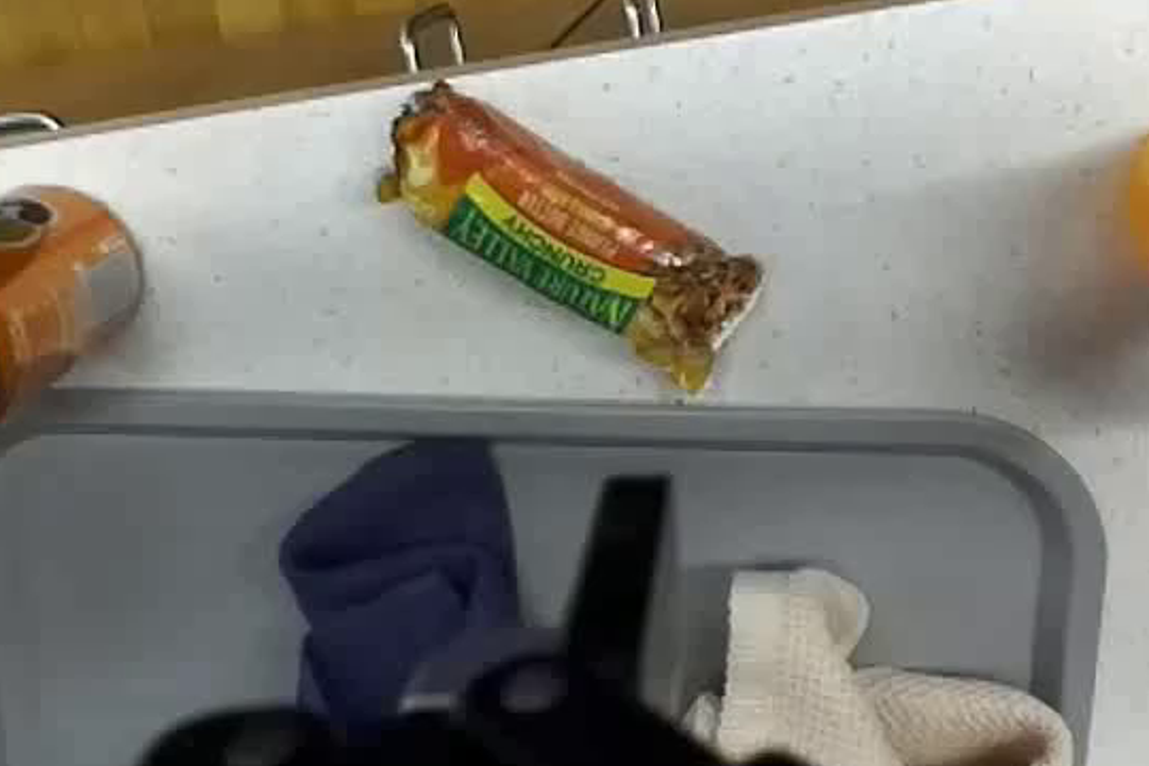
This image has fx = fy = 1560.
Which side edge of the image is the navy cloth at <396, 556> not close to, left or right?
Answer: right
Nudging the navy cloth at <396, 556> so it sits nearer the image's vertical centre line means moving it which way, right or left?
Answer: right
